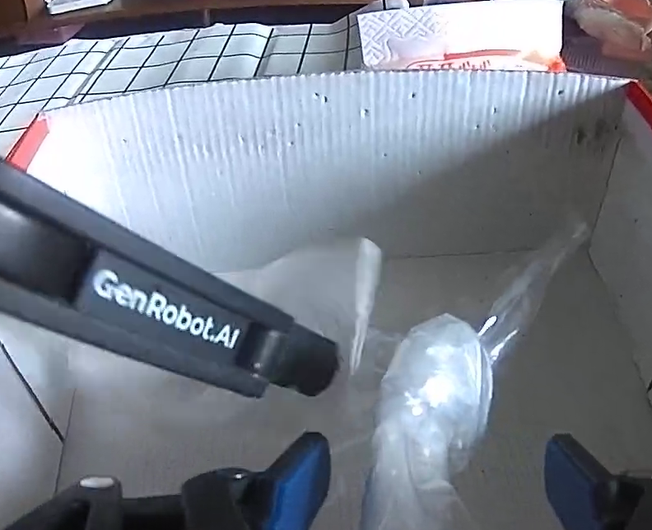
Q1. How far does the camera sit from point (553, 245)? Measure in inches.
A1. 11.7 in

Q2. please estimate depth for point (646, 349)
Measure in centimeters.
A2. 23.6 cm

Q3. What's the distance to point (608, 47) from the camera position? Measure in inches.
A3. 15.1 in

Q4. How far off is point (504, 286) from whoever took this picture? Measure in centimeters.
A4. 28.8 cm

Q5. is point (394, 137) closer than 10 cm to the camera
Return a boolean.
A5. False

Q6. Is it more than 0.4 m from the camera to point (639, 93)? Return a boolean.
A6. False

